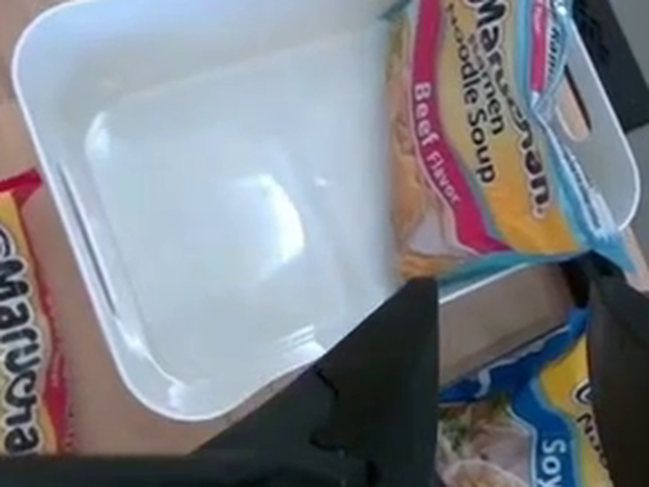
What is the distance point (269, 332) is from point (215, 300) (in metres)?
0.026

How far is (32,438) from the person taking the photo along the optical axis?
271 mm

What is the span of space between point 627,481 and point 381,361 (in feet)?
0.112

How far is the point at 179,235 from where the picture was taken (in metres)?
0.315

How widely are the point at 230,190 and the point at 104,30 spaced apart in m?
0.086

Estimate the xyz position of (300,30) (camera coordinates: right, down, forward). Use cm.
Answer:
(-1.0, -9.3, 31.6)

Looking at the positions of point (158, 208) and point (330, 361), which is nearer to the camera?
point (330, 361)

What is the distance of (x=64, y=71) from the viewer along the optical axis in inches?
10.53

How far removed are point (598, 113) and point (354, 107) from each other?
112mm

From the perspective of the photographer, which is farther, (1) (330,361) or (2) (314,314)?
(2) (314,314)

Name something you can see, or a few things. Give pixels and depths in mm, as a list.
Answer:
- soy-sauce packet (539, 467): 279 mm
- white bin (215, 206): 319 mm

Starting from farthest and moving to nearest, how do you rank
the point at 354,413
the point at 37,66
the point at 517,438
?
1. the point at 517,438
2. the point at 37,66
3. the point at 354,413

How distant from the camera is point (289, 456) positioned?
6.0 cm

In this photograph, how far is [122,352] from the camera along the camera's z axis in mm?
234

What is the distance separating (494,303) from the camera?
33.2 centimetres

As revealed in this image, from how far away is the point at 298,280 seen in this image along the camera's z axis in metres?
0.319

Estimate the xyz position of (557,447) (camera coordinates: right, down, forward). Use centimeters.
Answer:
(9.0, 7.9, 27.6)

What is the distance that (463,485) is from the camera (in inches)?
11.71
